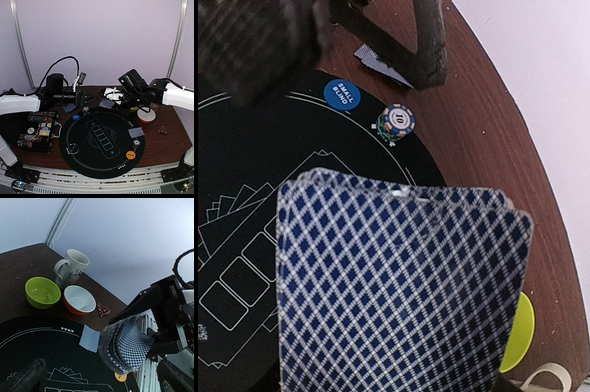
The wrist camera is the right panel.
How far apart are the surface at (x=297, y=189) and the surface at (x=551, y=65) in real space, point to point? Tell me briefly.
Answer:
About 536mm, straight-line.
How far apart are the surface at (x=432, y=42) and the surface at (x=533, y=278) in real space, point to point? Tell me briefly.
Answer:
About 435mm, straight-line.
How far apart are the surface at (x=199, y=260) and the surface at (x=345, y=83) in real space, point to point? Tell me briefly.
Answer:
About 278mm, straight-line.
